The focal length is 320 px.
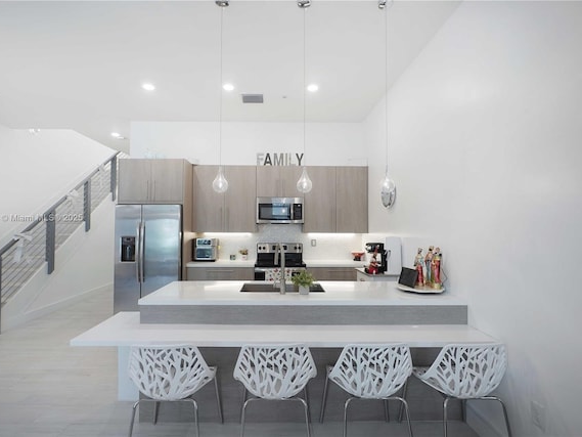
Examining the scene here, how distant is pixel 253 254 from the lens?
209 inches

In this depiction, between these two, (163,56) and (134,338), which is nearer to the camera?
(134,338)

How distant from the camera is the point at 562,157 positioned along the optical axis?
171cm

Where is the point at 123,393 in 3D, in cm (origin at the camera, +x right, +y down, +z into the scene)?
(-143, 148, 268)

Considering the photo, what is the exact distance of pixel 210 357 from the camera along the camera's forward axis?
96.4 inches

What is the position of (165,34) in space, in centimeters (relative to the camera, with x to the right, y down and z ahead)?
(-114, -167, 288)

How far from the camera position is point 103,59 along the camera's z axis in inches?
130

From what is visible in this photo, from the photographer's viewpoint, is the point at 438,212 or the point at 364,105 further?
the point at 364,105

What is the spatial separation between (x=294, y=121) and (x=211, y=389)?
4.12 meters

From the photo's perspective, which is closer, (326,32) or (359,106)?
(326,32)

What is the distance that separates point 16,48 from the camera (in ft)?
10.0

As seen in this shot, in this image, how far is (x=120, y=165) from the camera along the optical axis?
14.9 feet

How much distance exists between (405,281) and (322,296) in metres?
0.85

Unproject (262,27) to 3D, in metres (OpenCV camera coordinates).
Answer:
(-0.25, -1.68, 2.81)

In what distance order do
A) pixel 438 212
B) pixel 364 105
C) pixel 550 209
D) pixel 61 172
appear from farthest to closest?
pixel 61 172 > pixel 364 105 > pixel 438 212 > pixel 550 209

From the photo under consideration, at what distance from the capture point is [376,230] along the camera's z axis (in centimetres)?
467

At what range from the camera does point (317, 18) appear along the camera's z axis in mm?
2708

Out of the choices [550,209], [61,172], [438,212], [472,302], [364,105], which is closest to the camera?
[550,209]

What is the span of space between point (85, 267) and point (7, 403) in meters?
4.05

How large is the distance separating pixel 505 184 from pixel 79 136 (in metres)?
8.06

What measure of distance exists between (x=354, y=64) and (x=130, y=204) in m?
3.46

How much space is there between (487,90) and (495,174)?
1.98 ft

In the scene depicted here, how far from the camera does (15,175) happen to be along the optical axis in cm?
545
